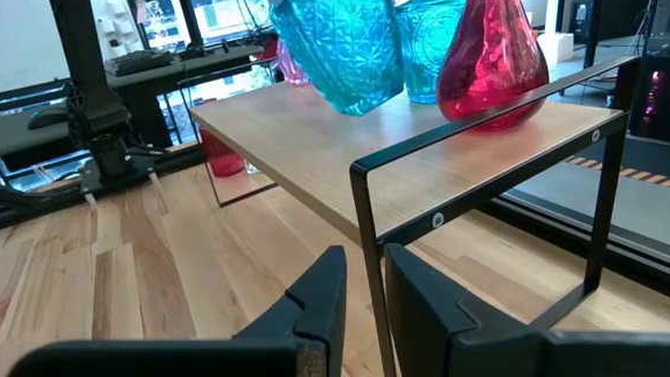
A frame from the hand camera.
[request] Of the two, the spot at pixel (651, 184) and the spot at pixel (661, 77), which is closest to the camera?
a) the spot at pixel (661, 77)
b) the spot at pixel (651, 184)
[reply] b
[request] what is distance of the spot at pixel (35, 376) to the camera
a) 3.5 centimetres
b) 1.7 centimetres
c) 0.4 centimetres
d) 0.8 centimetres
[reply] a
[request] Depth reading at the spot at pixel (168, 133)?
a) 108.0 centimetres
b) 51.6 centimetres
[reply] a
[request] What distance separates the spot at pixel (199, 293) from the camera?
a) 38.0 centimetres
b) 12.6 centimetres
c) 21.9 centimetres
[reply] a
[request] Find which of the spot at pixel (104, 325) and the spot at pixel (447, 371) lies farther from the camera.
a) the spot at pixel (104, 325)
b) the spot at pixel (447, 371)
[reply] a
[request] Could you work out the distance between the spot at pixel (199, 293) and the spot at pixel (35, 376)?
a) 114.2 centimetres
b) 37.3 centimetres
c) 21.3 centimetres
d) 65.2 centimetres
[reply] b
